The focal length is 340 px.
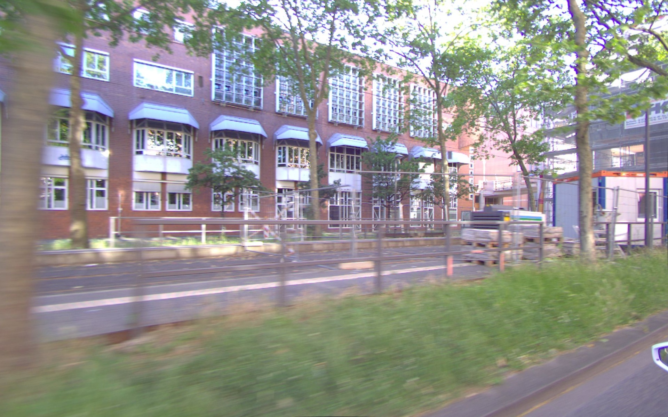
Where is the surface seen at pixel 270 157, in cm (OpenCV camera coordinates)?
(-583, -455, 3043)

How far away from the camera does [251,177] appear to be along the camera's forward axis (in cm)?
2517

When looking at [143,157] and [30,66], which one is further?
[143,157]

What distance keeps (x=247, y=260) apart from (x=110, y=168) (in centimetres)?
1961

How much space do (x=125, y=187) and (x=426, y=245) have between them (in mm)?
21408

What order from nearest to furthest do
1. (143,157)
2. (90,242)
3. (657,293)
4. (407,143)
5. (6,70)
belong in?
(6,70) < (657,293) < (90,242) < (143,157) < (407,143)

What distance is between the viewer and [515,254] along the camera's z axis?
7.37 m

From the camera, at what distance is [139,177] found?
24879mm

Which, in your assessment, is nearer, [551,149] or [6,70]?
[6,70]

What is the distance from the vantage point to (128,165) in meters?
24.6

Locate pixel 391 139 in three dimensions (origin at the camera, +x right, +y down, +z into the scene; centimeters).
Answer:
(534, -662, 3302)

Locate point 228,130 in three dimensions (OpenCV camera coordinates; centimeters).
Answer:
(-890, -635, 2810)

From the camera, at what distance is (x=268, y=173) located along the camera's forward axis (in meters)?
30.3

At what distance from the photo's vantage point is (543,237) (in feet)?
29.0

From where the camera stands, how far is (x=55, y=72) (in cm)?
252

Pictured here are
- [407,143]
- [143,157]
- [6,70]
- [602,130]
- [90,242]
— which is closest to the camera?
[6,70]

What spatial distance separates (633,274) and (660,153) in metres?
26.1

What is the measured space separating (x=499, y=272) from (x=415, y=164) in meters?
27.7

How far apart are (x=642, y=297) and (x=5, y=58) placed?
773 centimetres

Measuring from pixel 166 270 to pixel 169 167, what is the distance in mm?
19694

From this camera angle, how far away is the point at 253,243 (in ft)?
40.8

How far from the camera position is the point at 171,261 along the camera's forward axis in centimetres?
953

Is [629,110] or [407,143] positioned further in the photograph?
[407,143]
